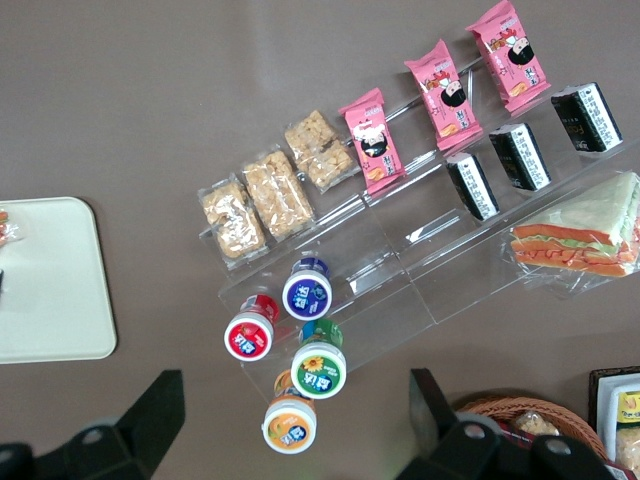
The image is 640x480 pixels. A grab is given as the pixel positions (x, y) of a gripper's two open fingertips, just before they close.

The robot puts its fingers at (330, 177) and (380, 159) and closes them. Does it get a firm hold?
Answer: No

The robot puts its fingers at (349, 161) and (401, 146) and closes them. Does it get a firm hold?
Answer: Yes

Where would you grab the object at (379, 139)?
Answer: [[349, 157], [396, 138]]

